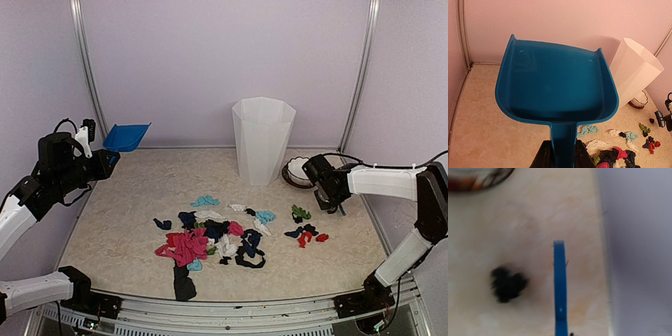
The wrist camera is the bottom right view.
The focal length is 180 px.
Which is closer to the camera if you compare the blue brush at (560,283) and the point at (529,228)?
Answer: The blue brush at (560,283).
Find the distance between the point at (594,194) and the camera.
Answer: 28.3 centimetres.
How far does the point at (665,286) lie from the point of view of this shot?
Answer: 27.6 centimetres.
How far away does the point at (662,281) sit from the point where this was shot?
Answer: 28.1 centimetres.
I want to know how far the point at (670,258) is from the camera.
Answer: 27.3 centimetres.
what is distance of the point at (647,190) to the camera
Answer: 30.8 centimetres.
The point at (627,296) — depth?
Answer: 31.1 centimetres.
